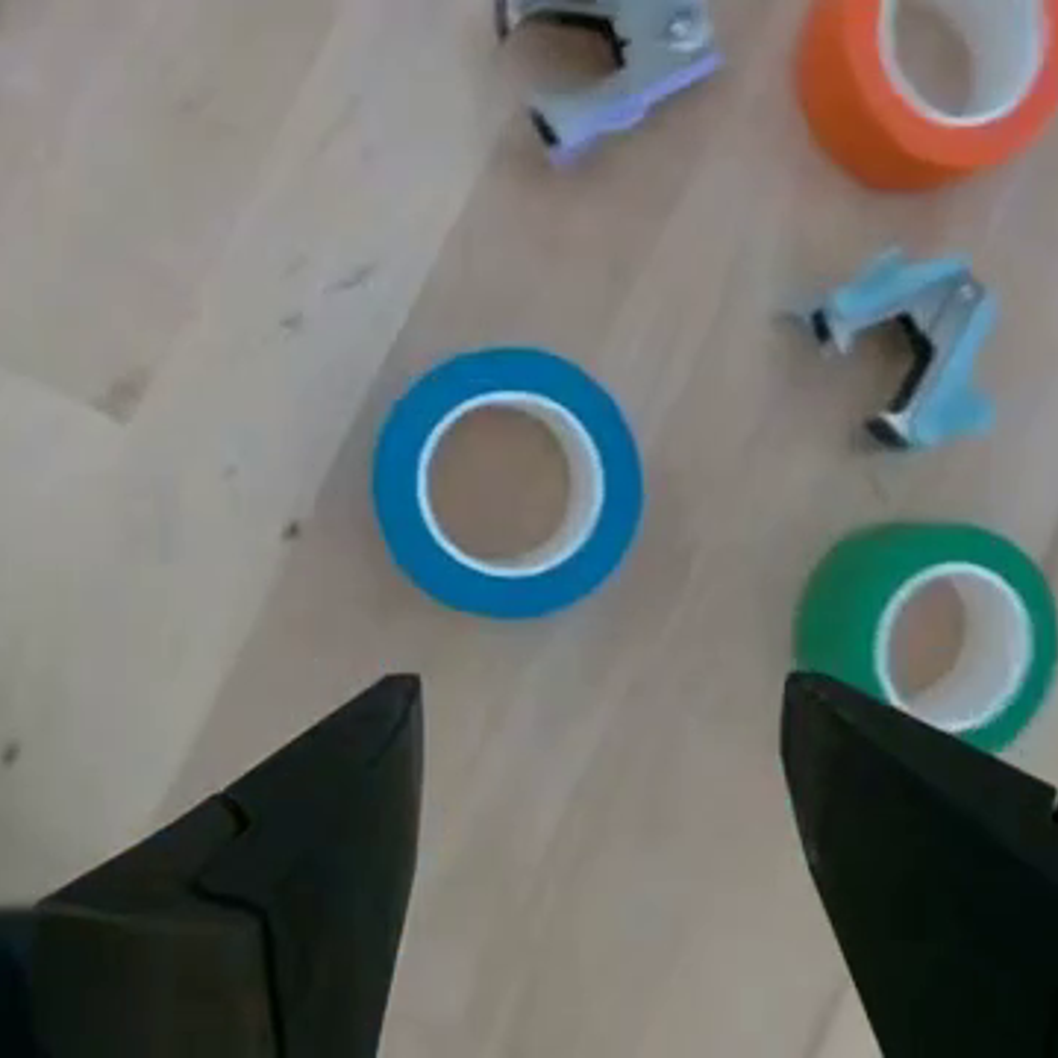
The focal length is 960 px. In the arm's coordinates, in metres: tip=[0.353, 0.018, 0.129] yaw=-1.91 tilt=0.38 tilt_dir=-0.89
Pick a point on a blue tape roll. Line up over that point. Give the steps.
Blue tape roll: pixel (518, 380)
Spot straight below the gripper: (459, 611)
Offset right in the image ≈ 0.014 m
Offset up in the image ≈ 0.051 m
Image right, in the arm's axes = (cos(yaw), sin(yaw)) = (cos(-1.91), sin(-1.91)) = (-0.333, -0.943)
Image up, in the arm's axes = (-sin(yaw), cos(yaw)) = (0.943, -0.333)
Move = offset right · image right + offset up · image up = 0.014 · (-0.333, -0.943) + 0.051 · (0.943, -0.333) = (0.043, -0.030) m
New position = tip + move = (0.353, 0.018) + (0.043, -0.030) = (0.396, -0.012) m
Length of the move = √(0.043² + (-0.030)²) = 0.052 m
Lined up to begin with (within 0.02 m)? 0.052 ≥ 0.02, so no
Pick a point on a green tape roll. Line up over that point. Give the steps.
Green tape roll: pixel (891, 559)
Spot straight below the gripper: (459, 611)
Offset right in the image ≈ 0.109 m
Offset up in the image ≈ 0.010 m
Image right, in the arm's axes = (cos(yaw), sin(yaw)) = (cos(-1.91), sin(-1.91)) = (-0.333, -0.943)
Image up, in the arm's axes = (-sin(yaw), cos(yaw)) = (0.943, -0.333)
Move = offset right · image right + offset up · image up = 0.109 · (-0.333, -0.943) + 0.010 · (0.943, -0.333) = (-0.027, -0.106) m
New position = tip + move = (0.353, 0.018) + (-0.027, -0.106) = (0.326, -0.088) m
Length of the move = √((-0.027)² + (-0.106)²) = 0.109 m
Lined up to begin with (within 0.02 m)? 0.109 ≥ 0.02, so no
